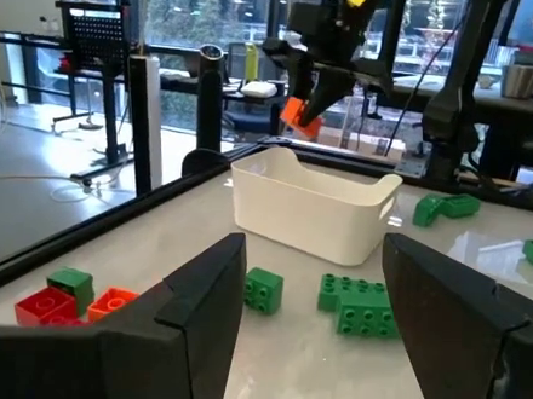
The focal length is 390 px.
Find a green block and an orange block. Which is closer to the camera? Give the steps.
Green block: pixel (263, 288), depth ≈ 35.3 cm
Orange block: pixel (296, 104), depth ≈ 49.9 cm
Depths: 35.3 < 49.9
Answer: green block
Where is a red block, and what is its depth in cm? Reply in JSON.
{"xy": [47, 306], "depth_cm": 31.6}
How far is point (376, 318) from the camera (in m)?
0.34
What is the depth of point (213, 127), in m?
2.30
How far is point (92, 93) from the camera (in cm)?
412.6
